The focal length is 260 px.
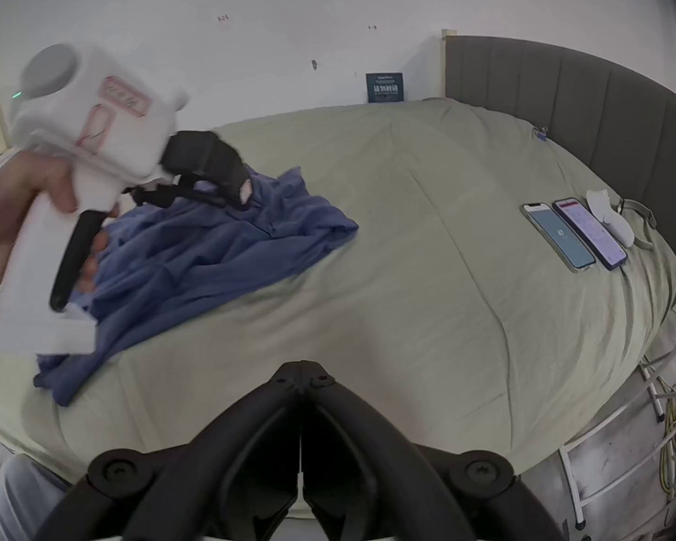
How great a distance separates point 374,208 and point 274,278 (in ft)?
0.588

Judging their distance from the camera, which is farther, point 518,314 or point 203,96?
point 203,96

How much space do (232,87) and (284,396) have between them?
120.2cm

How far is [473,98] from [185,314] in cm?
110.8

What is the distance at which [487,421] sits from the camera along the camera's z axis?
0.176 m

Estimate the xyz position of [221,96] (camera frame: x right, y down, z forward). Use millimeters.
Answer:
(-479, -744, 879)

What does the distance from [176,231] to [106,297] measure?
0.415 ft

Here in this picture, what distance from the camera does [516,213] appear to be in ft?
1.158

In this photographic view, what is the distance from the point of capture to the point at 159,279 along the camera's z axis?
0.821 feet

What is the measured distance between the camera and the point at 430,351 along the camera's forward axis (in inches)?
8.85

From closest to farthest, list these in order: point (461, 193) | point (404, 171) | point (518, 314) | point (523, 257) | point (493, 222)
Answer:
point (518, 314), point (523, 257), point (493, 222), point (461, 193), point (404, 171)

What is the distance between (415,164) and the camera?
0.460 metres

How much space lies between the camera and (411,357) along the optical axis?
0.728 feet

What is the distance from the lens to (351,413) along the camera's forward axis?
0.074 metres

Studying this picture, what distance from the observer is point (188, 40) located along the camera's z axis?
663 mm

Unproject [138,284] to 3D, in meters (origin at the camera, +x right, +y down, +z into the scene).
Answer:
(-0.230, 0.020, 0.245)

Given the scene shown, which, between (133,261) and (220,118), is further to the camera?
(220,118)

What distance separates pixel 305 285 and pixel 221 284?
0.309 ft

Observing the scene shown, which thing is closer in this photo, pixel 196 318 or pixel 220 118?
pixel 196 318

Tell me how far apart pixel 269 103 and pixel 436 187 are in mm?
917

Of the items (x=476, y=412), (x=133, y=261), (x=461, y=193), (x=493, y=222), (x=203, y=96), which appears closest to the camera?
(x=476, y=412)

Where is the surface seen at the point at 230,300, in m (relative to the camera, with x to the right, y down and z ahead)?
(-0.116, 0.034, 0.268)

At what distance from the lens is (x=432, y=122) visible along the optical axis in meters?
0.639
